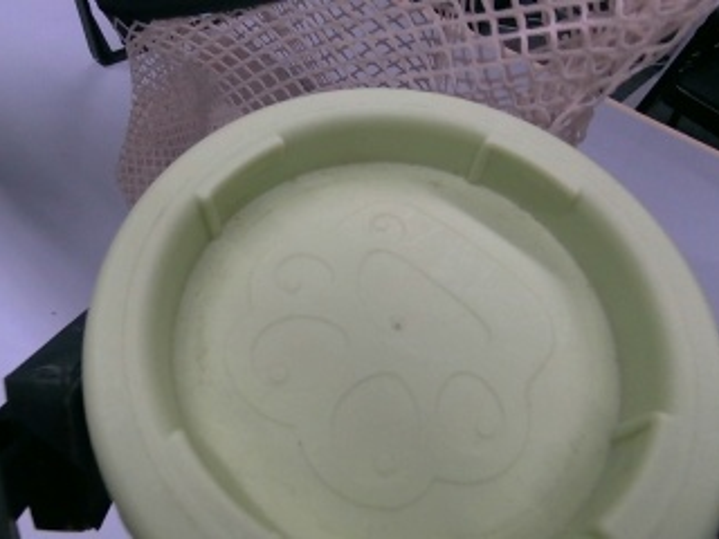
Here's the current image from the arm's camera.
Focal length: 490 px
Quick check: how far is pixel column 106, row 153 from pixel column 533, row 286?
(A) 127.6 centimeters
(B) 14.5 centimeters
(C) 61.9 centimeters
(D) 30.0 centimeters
D

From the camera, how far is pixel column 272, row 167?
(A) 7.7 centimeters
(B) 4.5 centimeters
A

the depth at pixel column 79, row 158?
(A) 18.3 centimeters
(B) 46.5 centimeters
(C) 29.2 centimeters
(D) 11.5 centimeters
C

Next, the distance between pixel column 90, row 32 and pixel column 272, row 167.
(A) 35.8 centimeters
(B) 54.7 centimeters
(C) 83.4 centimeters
A

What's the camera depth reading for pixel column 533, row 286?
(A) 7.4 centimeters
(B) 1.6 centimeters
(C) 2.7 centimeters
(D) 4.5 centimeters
A

